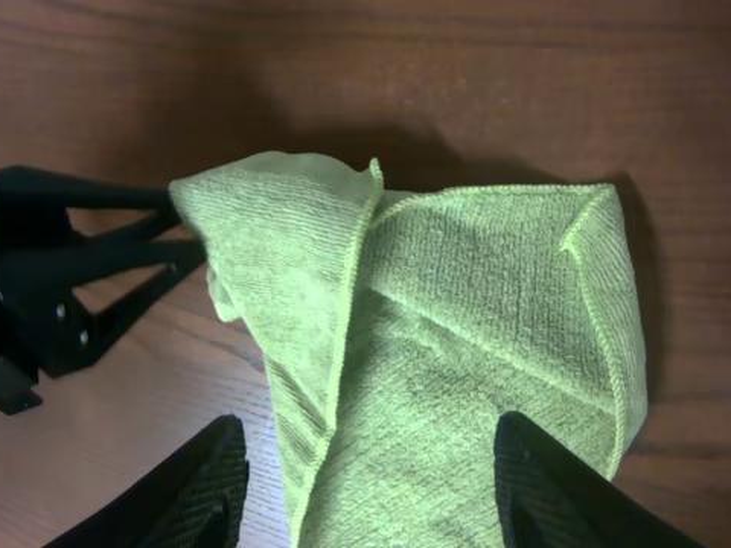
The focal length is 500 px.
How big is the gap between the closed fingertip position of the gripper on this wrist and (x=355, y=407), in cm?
17.2

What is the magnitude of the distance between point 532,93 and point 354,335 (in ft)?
0.480

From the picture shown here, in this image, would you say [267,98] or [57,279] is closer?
[57,279]

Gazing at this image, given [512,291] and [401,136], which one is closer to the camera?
[512,291]

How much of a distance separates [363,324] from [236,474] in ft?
0.556

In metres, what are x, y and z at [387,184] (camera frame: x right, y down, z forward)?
(0.011, -0.046, 0.255)

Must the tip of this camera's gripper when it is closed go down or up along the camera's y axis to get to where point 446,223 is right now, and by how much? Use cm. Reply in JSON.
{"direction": "up", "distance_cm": 5.8}

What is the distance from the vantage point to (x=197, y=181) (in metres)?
0.223

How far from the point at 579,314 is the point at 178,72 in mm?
261

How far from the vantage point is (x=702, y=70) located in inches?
8.03

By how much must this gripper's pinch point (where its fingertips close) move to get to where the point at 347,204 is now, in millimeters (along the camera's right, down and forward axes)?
(-7, -63, 110)

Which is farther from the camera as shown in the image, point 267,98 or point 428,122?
point 267,98

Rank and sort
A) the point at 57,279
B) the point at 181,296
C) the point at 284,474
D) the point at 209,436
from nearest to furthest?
the point at 209,436
the point at 57,279
the point at 284,474
the point at 181,296

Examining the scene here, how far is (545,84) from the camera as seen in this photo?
0.225m

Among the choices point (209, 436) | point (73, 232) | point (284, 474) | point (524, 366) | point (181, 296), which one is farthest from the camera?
point (181, 296)

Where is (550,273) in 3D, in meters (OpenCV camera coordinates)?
(0.084, 0.000, 0.225)

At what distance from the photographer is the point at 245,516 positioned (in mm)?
302

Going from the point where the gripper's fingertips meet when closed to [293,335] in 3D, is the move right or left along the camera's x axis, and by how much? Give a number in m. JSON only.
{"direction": "left", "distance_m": 0.035}

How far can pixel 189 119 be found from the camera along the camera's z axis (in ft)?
0.967

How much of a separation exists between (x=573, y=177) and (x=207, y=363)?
0.754 feet

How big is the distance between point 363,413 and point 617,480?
0.125 metres

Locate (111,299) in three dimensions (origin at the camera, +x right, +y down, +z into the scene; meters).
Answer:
(-0.166, 0.016, 0.322)

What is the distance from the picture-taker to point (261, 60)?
0.275 m

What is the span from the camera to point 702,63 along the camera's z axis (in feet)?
0.669

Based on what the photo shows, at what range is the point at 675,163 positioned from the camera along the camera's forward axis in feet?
0.690

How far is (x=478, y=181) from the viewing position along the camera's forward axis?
23.9 centimetres

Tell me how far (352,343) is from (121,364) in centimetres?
17.3
